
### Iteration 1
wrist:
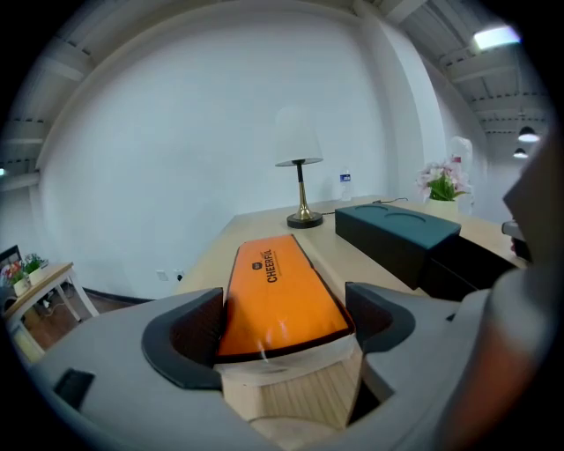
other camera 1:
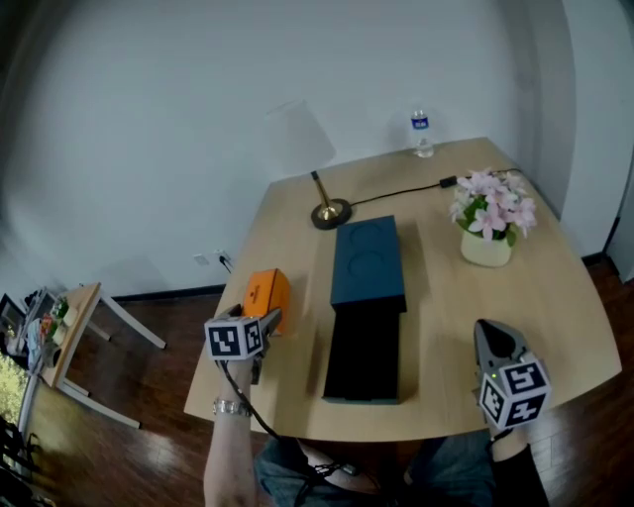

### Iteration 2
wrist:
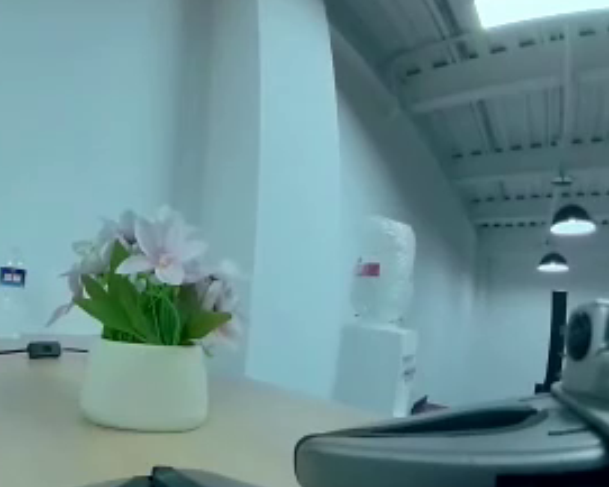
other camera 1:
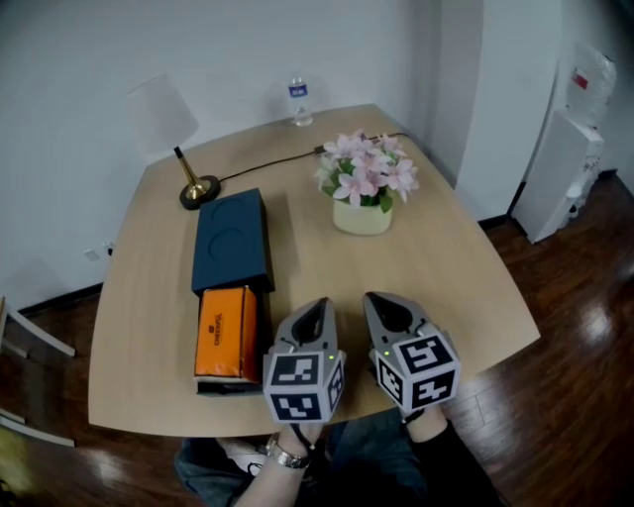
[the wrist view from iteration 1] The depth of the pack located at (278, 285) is 11.3 centimetres.
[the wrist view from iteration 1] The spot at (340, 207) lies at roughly 63.5 centimetres from the camera.
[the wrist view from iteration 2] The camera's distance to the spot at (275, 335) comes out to 106.0 centimetres.
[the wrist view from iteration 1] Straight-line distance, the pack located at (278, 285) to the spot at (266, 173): 70.5 centimetres.
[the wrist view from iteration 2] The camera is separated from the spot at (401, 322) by 163.7 centimetres.
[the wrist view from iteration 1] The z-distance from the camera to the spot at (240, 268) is 13.6 centimetres.
